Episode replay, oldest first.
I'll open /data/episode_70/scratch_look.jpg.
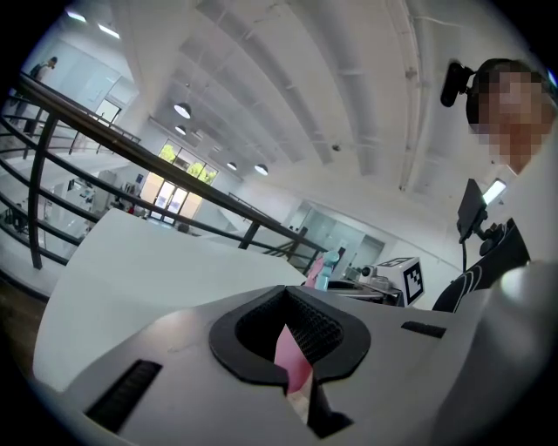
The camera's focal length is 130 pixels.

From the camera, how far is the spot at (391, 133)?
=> Approximately 6.7 ft
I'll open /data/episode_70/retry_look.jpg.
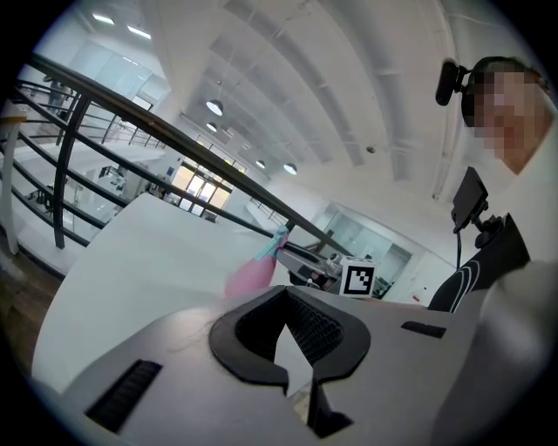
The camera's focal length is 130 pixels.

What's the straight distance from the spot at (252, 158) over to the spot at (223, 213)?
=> Approximately 24.2 ft
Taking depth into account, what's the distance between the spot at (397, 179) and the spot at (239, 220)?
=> Approximately 15.5 ft
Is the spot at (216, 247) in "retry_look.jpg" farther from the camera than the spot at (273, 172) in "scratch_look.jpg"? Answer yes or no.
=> No
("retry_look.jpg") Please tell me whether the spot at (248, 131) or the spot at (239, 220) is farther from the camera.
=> The spot at (248, 131)
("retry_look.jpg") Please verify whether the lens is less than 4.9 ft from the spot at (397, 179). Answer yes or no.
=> No
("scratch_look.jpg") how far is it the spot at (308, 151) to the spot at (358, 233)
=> Approximately 13.1 ft
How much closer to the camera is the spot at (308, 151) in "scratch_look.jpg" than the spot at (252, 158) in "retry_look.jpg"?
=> 7.6 ft
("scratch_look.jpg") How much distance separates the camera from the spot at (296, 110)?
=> Approximately 9.7 ft
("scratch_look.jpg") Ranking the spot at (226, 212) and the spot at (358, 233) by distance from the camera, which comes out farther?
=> The spot at (226, 212)
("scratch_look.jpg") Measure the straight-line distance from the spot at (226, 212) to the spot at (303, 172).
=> Approximately 14.8 ft
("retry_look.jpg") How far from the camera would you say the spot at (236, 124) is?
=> Approximately 18.4 ft
